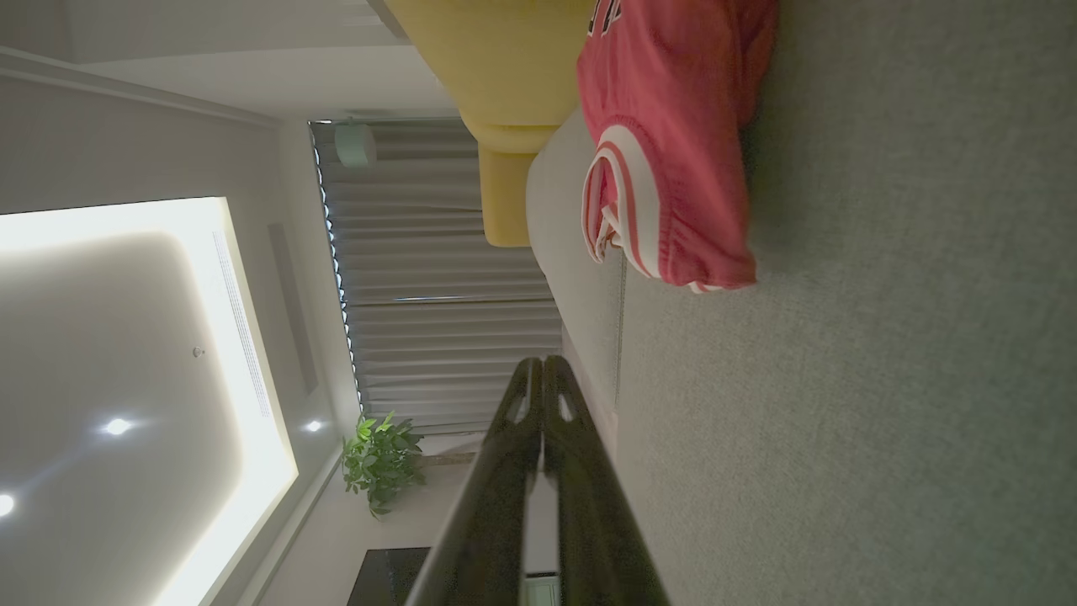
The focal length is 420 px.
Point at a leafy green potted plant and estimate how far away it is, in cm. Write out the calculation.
Pixel: (381, 459)
Edges: (379, 420), (386, 512)
Span in the image = sqrt((386 - 379)^2 + (512 - 420)^2) = 92 px
Real span: about 77.7 cm
Distance = focal length * real span / span in the image = 420 * 77.7 / 92 = 354.7 cm
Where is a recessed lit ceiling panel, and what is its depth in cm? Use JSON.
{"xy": [127, 380], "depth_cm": 201.9}
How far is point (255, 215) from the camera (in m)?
3.027
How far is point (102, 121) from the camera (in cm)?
183.8
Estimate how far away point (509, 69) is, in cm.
70.3
